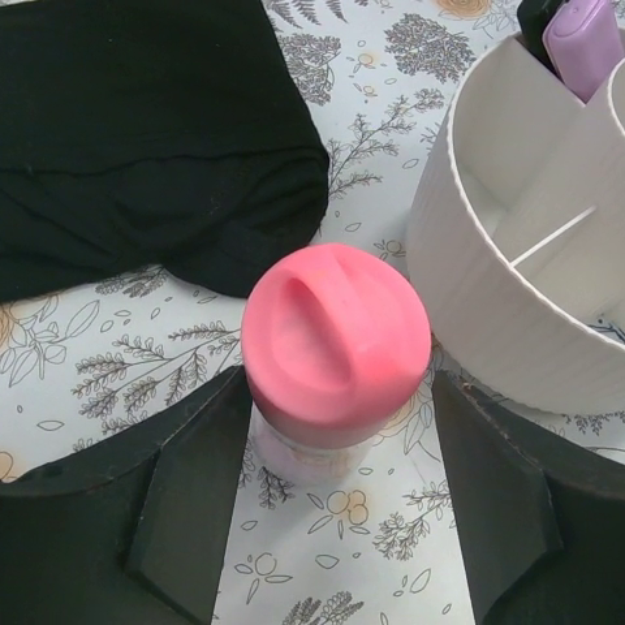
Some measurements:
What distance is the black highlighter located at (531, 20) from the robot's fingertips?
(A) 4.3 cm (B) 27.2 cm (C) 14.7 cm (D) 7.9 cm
C
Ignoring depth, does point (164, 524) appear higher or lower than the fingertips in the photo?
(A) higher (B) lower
B
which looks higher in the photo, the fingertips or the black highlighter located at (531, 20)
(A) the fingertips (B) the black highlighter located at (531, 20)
B
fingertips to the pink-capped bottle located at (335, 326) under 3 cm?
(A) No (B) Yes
A
